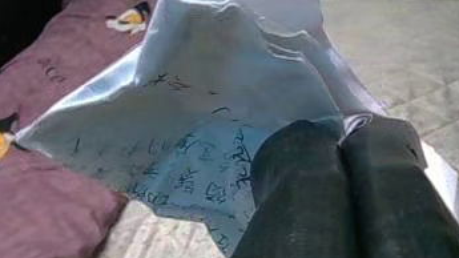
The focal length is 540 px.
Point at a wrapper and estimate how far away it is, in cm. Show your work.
Pixel: (204, 108)
Edges: (119, 189), (319, 3)
Apparent span = sqrt((319 - 119)**2 + (189 - 3)**2) = 273 px
Physical span ~ 5.5 cm
Distance from the camera = focal length * physical span / apparent span = 540 * 5.5 / 273 = 10.9 cm
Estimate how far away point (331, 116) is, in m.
0.105
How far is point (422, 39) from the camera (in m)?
1.111
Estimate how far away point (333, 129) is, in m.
0.104
